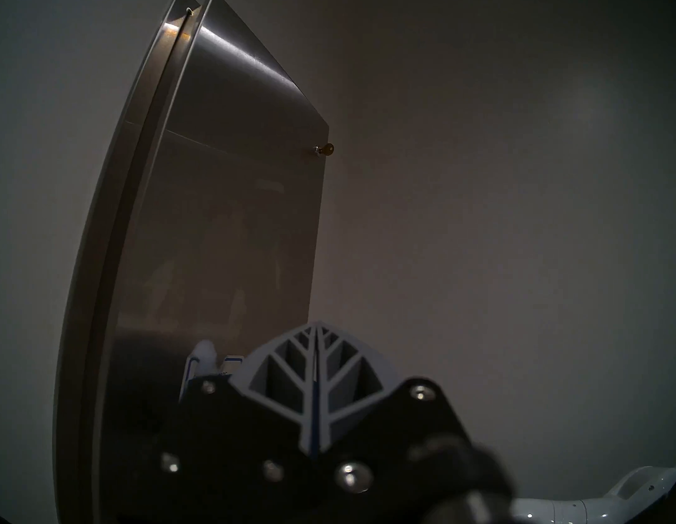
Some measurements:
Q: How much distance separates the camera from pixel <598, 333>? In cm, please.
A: Somewhere near 50.5 centimetres.
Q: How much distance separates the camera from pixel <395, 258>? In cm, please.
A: Somewhere near 66.8 centimetres.
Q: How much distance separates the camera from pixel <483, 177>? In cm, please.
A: Somewhere near 61.8 centimetres.
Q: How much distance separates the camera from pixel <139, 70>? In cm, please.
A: Somewhere near 26.7 centimetres.
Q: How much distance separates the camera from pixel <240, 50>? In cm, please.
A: Somewhere near 33.0 centimetres.
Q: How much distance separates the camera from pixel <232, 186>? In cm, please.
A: Somewhere near 33.1 centimetres.
